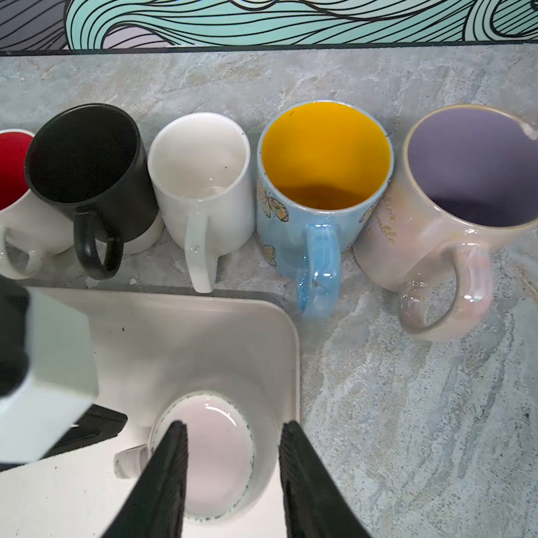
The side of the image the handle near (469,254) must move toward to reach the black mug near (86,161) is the left.
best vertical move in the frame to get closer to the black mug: up
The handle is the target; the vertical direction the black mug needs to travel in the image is down.
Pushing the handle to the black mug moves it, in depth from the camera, farther
